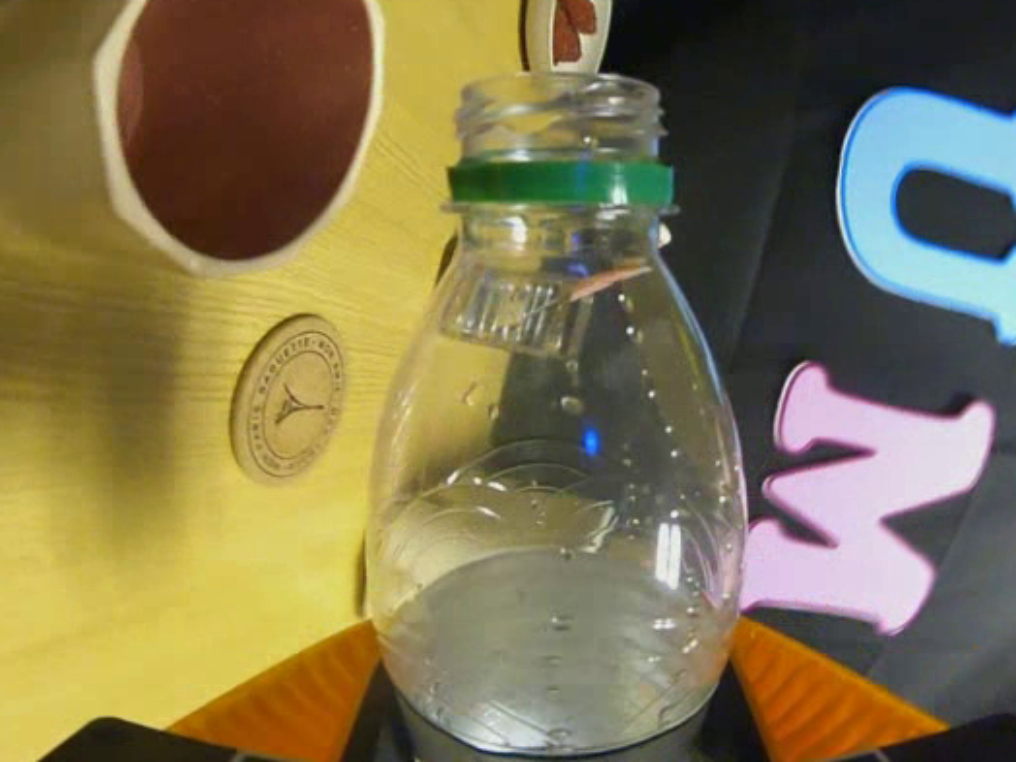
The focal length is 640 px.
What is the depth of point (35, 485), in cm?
16.8
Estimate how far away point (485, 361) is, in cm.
8.8
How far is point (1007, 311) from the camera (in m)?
0.627
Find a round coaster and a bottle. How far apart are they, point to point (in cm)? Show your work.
Round coaster: pixel (276, 441), depth ≈ 31.8 cm
Bottle: pixel (559, 460), depth ≈ 8.5 cm
Gap in the image plane ≈ 16.0 cm
Depth gap = 31.8 - 8.5 = 23.3 cm
Total distance = √(gap in the image plane² + depth gap²) = √(16.0² + 23.3²) = 28.3 cm
